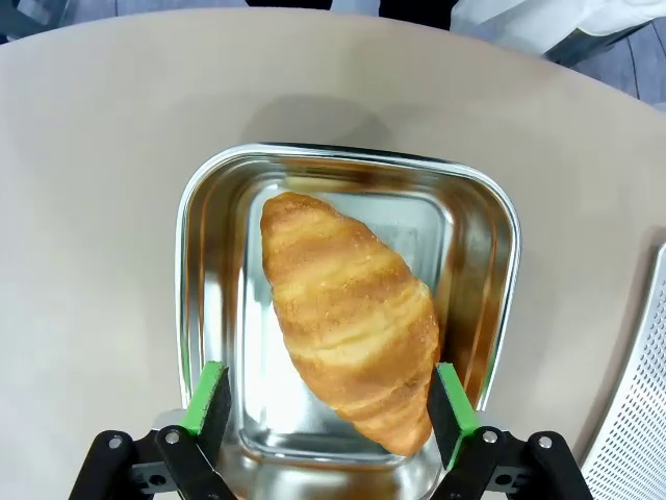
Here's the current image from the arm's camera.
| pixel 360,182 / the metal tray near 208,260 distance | 7.6 centimetres. |
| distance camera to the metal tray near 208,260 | 15.3 centimetres. |
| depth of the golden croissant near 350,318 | 14.1 centimetres. |
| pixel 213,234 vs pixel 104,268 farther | Pixel 104,268. |
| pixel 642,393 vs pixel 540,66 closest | Pixel 540,66. |
